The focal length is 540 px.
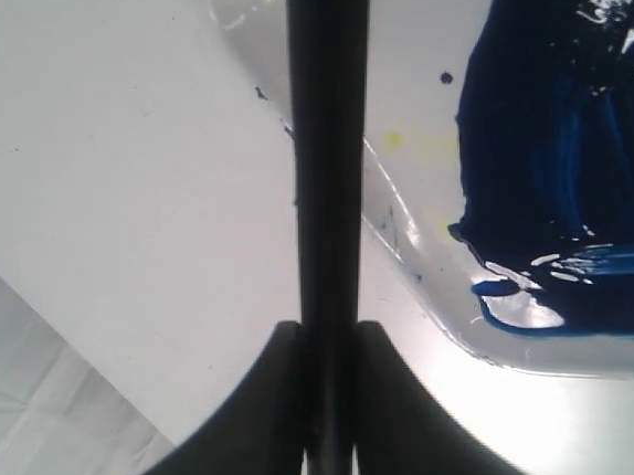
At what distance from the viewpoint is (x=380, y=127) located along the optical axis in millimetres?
165

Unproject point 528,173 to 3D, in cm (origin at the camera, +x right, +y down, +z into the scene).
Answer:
(6.1, -1.8, 15.5)

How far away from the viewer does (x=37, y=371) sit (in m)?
0.623

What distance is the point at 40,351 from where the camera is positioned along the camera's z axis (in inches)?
24.47

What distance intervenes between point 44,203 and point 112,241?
43 millimetres

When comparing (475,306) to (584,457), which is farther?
(584,457)

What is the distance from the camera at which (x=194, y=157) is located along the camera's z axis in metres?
0.219

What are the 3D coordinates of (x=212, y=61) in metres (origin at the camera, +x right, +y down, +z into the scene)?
(-0.034, -0.057, 0.174)

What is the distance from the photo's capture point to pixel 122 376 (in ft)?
1.917

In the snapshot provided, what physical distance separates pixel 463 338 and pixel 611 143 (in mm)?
108

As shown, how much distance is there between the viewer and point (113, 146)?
23.8 cm

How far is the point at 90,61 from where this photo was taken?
19.9 cm

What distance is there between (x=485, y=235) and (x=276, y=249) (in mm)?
100

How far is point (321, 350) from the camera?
0.333 ft

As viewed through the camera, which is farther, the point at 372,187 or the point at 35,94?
the point at 35,94

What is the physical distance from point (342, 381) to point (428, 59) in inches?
3.35

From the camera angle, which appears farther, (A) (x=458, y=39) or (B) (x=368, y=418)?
(A) (x=458, y=39)

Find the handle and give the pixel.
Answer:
(325, 140)
